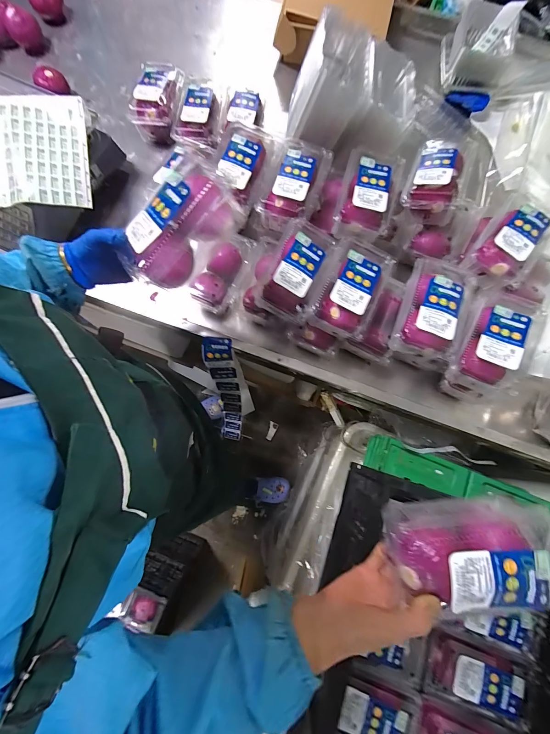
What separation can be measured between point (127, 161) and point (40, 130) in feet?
0.609

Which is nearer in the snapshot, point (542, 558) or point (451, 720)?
point (542, 558)

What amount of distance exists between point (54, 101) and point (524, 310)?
37.49 inches

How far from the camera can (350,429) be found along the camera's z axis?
78.9cm

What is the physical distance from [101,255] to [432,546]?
54.0cm

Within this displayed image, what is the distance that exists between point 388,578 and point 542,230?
610 millimetres

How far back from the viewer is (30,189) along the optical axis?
0.545m

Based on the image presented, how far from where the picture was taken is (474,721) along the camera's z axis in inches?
18.85

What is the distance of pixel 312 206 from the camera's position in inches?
21.73

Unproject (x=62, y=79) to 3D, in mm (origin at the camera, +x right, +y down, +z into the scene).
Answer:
(-521, -704, 703)

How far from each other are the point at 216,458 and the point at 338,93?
1.179m

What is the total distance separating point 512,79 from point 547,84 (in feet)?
0.254

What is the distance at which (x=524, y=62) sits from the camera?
751mm

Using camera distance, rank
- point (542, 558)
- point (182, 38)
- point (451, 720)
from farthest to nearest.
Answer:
point (182, 38) → point (451, 720) → point (542, 558)

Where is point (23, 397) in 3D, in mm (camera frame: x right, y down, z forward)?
(-167, 20, 190)

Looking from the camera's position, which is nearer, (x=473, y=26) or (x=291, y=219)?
(x=291, y=219)

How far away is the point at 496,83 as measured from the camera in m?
0.695

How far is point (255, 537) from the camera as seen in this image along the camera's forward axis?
4.015 ft

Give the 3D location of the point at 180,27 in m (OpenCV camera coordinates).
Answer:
(-0.268, -0.965, 0.817)

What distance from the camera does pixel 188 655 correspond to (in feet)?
0.933

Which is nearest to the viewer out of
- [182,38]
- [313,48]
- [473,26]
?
[313,48]

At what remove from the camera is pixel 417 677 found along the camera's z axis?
499 millimetres

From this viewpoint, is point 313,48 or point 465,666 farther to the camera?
point 313,48
